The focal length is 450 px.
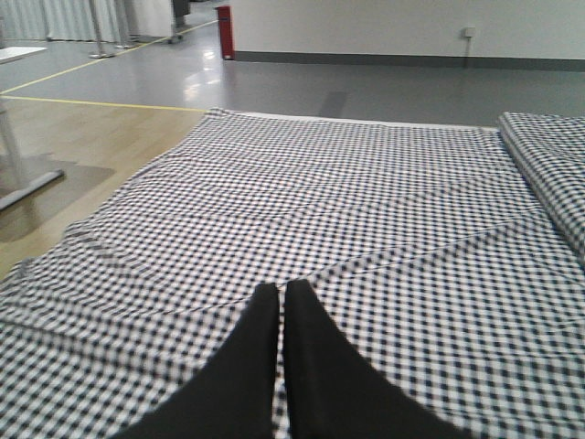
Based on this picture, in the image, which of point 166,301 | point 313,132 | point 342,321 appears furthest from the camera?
point 313,132

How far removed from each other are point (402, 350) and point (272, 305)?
0.641 meters

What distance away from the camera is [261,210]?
108.2cm

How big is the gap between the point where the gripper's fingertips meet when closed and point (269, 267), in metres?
0.762

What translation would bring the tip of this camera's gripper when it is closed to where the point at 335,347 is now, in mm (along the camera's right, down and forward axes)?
(9, -3, -36)

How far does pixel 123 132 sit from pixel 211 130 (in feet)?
5.940

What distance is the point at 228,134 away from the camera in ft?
5.096

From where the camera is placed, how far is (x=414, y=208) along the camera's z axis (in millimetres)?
1069

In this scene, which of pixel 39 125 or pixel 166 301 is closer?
pixel 166 301

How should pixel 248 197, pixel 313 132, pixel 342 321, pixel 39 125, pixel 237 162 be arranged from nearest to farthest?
pixel 342 321
pixel 248 197
pixel 237 162
pixel 313 132
pixel 39 125

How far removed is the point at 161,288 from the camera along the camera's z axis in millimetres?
818

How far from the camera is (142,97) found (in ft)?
13.096

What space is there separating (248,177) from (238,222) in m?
0.246

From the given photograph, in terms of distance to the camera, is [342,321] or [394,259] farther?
[394,259]

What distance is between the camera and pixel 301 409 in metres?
0.077

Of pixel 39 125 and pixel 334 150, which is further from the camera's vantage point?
pixel 39 125

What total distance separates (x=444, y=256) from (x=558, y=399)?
329 mm

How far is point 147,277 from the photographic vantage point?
2.790 ft

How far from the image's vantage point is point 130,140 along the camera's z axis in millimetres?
3018

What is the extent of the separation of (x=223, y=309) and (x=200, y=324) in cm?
4.7

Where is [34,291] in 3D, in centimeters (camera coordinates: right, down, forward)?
(-45.5, 16.4, 83.2)

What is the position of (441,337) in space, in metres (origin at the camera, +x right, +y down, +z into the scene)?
(0.243, 0.211, 0.702)

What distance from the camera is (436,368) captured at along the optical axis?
0.655m

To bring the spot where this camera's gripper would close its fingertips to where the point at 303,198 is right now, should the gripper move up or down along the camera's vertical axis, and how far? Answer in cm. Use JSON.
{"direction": "up", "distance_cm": 3.8}

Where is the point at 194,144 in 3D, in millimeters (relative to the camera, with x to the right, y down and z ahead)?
(-292, -188, 1485)

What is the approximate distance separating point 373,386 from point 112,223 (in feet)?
3.464

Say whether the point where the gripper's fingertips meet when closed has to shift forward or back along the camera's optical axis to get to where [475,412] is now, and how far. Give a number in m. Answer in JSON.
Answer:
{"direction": "forward", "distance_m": 0.471}
